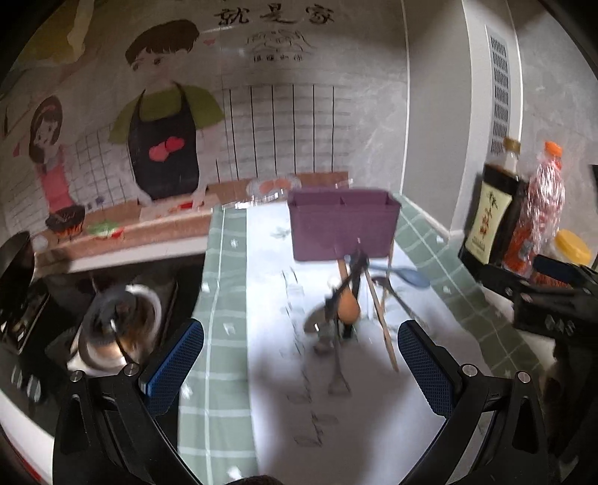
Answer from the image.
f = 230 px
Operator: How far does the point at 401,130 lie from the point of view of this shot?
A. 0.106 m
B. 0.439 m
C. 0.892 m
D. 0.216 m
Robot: B. 0.439 m
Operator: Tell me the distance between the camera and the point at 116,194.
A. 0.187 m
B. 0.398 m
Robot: B. 0.398 m
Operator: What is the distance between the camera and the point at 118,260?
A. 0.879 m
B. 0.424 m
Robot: B. 0.424 m
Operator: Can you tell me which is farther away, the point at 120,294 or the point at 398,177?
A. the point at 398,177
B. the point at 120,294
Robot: A. the point at 398,177
